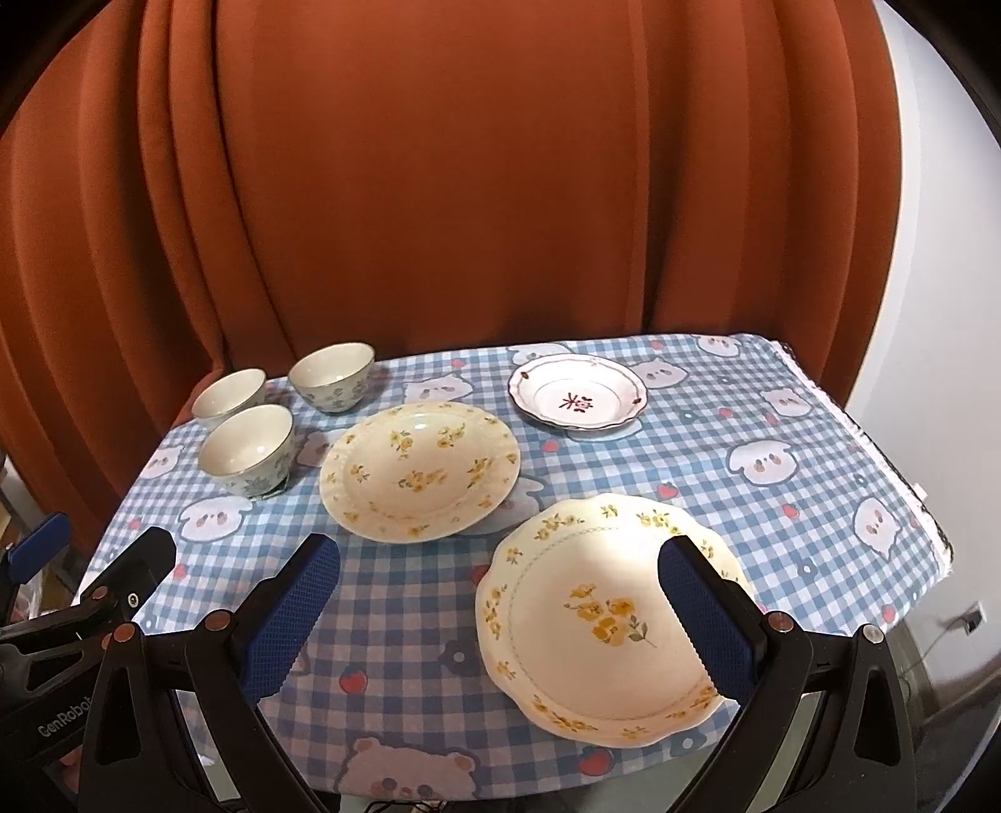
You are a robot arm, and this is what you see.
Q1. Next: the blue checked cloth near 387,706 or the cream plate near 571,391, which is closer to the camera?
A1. blue checked cloth

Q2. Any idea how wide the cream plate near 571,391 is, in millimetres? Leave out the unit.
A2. 175

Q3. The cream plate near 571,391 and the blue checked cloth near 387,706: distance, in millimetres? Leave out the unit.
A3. 431

